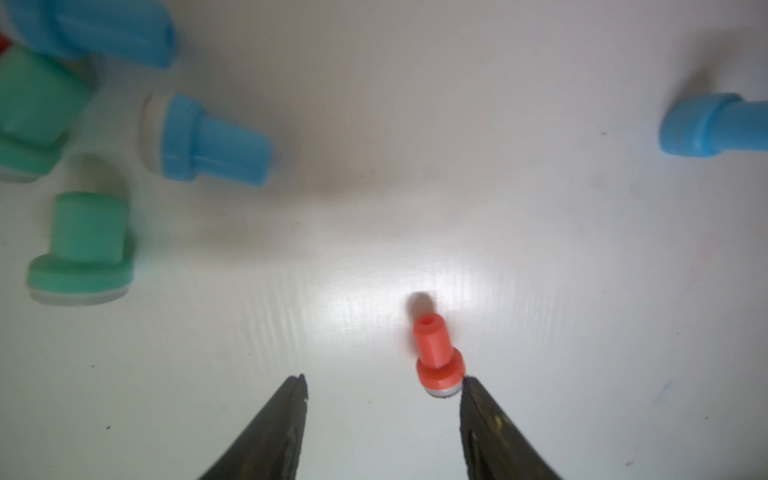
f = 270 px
The forward offset of the red cap located at (441, 369) from the gripper's fingertips along the tool axis is 3.5 cm.
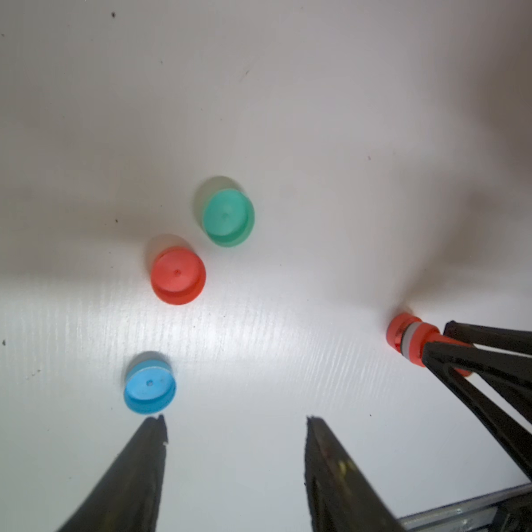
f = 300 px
The forward offset of the green cap located at (228, 211) from the gripper's fingertips along the tool axis is 8.1 cm.
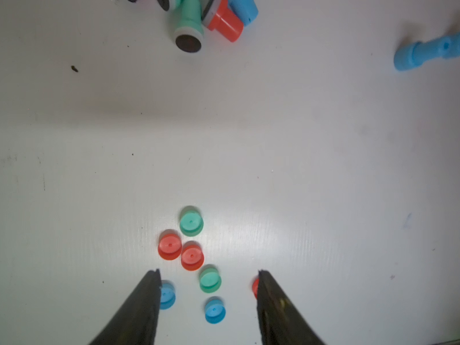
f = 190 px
The forward offset of the red cap located at (170, 246) from the gripper's fingertips along the tool axis is 9.4 cm.
